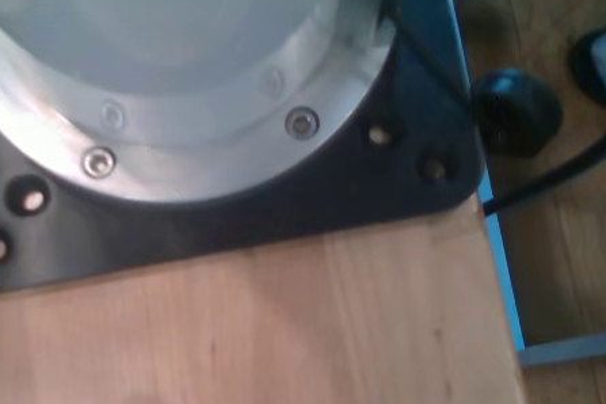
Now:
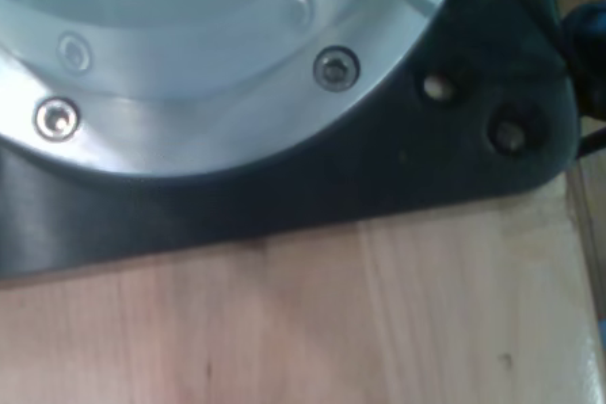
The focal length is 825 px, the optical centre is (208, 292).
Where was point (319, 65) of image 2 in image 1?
[289, 121]
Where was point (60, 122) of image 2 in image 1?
[101, 165]
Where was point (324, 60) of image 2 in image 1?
[293, 117]
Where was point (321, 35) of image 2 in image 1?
[291, 99]
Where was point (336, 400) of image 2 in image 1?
[310, 369]
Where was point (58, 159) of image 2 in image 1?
[100, 192]
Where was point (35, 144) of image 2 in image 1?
[82, 181]
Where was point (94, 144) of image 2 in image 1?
[126, 180]
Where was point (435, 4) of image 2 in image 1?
[373, 76]
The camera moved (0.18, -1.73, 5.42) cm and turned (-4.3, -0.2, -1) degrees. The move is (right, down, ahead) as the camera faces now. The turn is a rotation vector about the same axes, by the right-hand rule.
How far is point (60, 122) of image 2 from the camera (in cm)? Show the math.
Same point in image 1: (101, 165)
Lens distortion: small
Corrected for the turn = (101, 165) rotated by (4.3, 0.2, 1) degrees = (105, 99)
Disparity in x = 105 - 60 = 45 px
Pixels from centre = 105 - 208 = -103 px
Depth = (focal length · move right - pixels from centre · move ahead) / disparity = (825 · 0.18 - (-103) · 5.42) / 45 = (148.5 - (-558.26)) / 45 = 706.76 / 45 = 15.7 cm
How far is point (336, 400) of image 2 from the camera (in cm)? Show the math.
Same point in image 1: (310, 369)
Lens distortion: small
Corrected for the turn = (310, 369) rotated by (4.3, 0.2, 1) degrees = (312, 309)
Disparity in y = 309 - 400 = -91 px
Pixels from centre = 309 - 292 = 17 px
Depth = (focal length · move down - pixels from centre · move ahead) / disparity = (825 · (-1.73) - 17 · 5.42) / (-91) = (-1427.25 - 92.14) / (-91) = -1519.39 / (-91) = 16.7 cm
